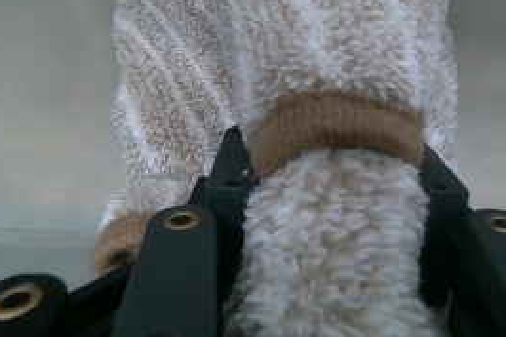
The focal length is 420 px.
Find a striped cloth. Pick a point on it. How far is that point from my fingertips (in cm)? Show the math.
Where the fingertips would meet: at (317, 167), depth ≈ 11.2 cm
Striped cloth: at (301, 29), depth ≈ 8.4 cm
Forward = object depth − fingertip depth = 8.4 − 11.2 = -2.8 cm
Right of the fingertips ≈ -0.5 cm
Down from the fingertips ≈ -2.9 cm
Total distance = √(forward² + right² + down²) = √((-2.8)² + (-0.5)² + (-2.9)²) = 4.1 cm
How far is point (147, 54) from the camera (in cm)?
11.6
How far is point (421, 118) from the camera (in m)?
0.080
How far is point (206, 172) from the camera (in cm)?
9.8
